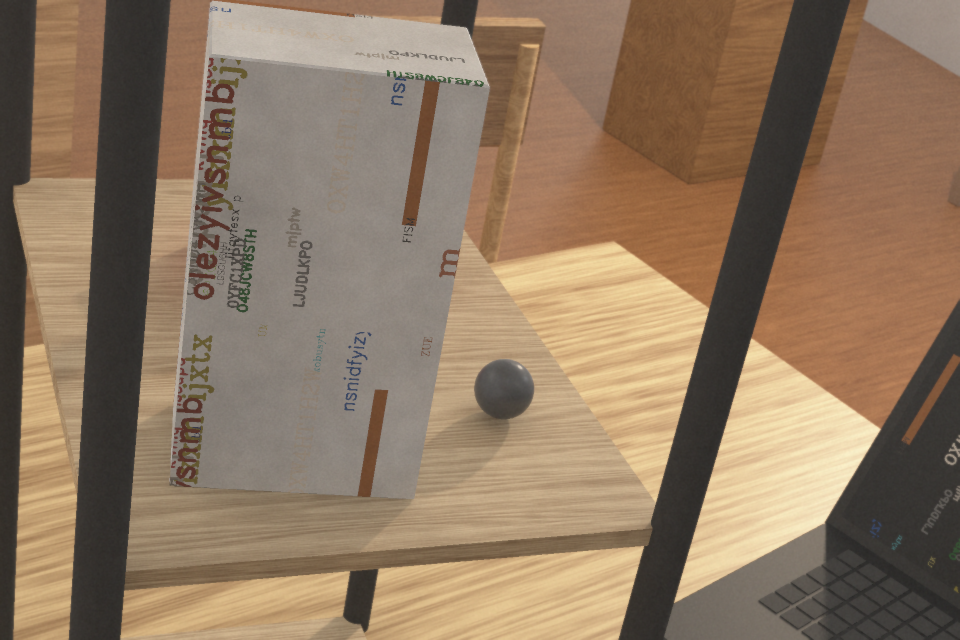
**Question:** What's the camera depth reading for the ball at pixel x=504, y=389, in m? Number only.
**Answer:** 0.659

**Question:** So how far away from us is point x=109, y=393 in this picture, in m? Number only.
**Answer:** 0.499

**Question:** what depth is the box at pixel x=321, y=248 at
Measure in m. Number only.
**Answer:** 0.552

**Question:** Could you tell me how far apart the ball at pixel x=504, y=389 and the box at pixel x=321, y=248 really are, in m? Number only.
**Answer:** 0.136

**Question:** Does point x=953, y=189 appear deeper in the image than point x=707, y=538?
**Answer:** yes

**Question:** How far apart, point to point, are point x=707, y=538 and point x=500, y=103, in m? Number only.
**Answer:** 1.054

